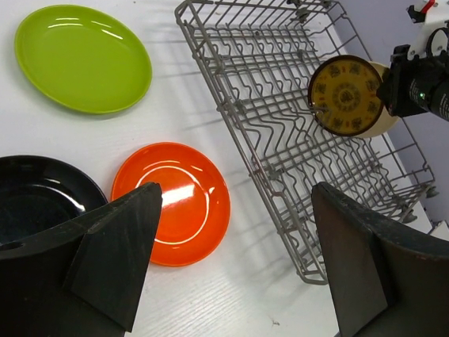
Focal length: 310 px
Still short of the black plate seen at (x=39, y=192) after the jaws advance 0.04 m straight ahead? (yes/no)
yes

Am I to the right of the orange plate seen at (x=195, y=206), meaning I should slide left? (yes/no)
yes

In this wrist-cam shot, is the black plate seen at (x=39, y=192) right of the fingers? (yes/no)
no

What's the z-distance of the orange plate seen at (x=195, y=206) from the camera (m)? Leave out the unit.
0.40

